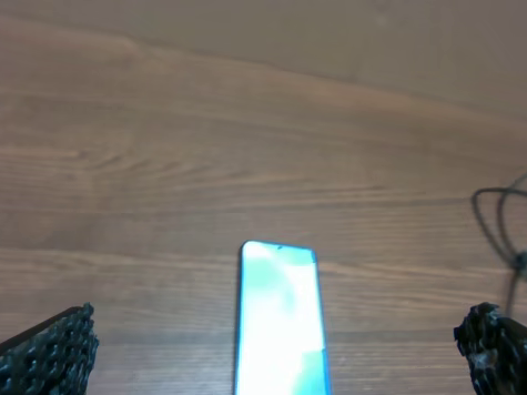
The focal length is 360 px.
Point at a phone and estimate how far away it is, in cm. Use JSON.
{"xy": [282, 354], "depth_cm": 29.4}
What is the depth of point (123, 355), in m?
0.266
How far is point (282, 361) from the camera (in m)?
0.290
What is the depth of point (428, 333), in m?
0.351
